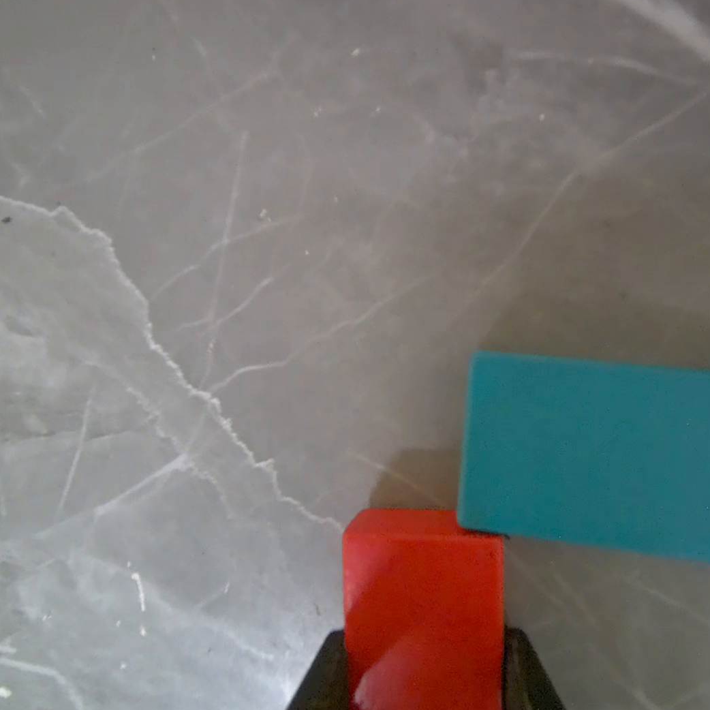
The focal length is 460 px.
Which side edge of the image is the teal block at (x=656, y=462) not nearer to than the red block at (x=422, y=582), right or left? left
Counting items across the picture from one side, which side, left or right, should you count from for the red block at (x=422, y=582) to be counted before the teal block at (x=656, y=462)? left
